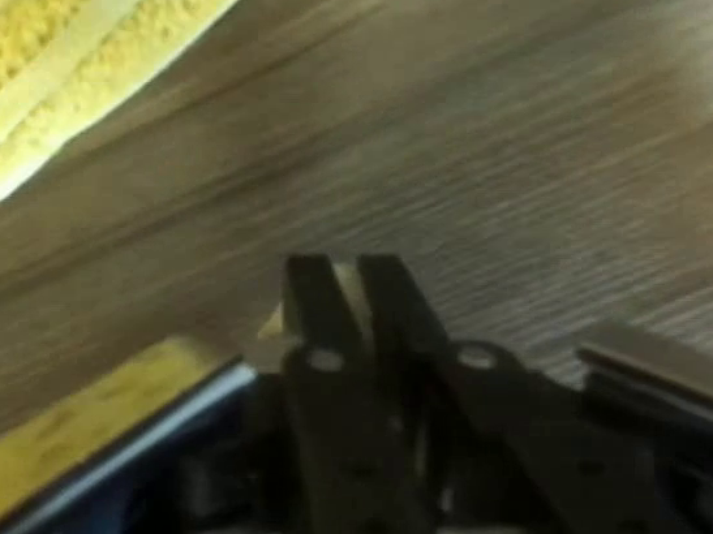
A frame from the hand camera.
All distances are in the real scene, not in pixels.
straight-line distance pixel <151, 431> to pixel <31, 13> ... 76 millimetres
straight-line distance pixel <43, 323> to pixel <660, 77> ... 133 millimetres
straight-line distance pixel <394, 77> to pixel <555, 229> ... 55 millimetres
pixel <43, 323> distance from viewpoint ... 194 millimetres
